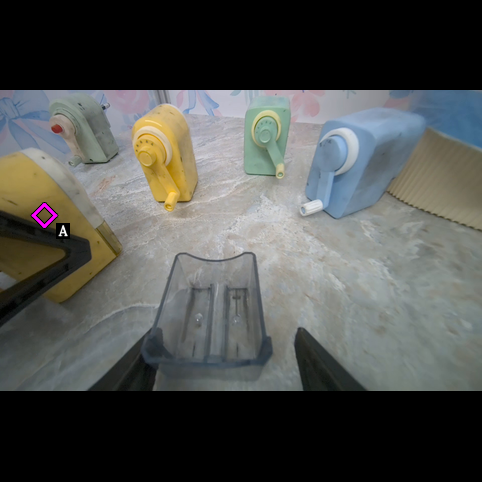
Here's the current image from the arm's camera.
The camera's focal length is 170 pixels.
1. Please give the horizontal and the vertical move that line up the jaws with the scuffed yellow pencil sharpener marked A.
Left by 11.8cm, up by 5.4cm.
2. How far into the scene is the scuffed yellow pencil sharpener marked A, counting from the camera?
Around 10.6cm.
